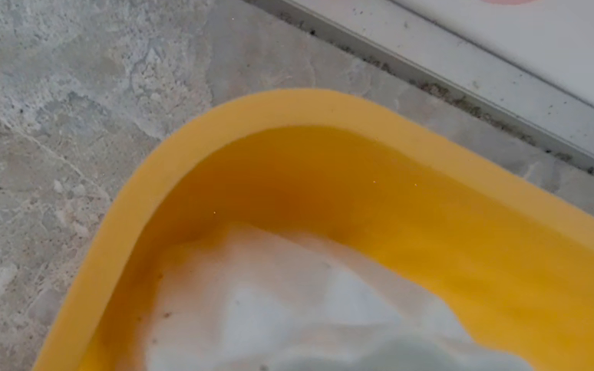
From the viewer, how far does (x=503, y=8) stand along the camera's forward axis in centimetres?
23.8

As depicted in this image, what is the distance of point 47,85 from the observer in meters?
0.159

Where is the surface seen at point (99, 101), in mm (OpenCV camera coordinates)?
(-67, -27, 166)

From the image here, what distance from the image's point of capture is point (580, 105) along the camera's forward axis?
0.284 m

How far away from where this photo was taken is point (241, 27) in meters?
0.195

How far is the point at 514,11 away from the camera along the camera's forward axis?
0.240 meters

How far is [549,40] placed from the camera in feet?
0.824

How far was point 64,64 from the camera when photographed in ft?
0.531

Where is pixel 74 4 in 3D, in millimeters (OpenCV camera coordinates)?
(-77, -59, 166)

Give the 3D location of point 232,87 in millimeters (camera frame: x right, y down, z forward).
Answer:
(-25, -34, 190)

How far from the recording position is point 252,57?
196mm

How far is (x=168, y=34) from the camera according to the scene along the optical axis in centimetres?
18.1

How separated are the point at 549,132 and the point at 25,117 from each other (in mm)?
226
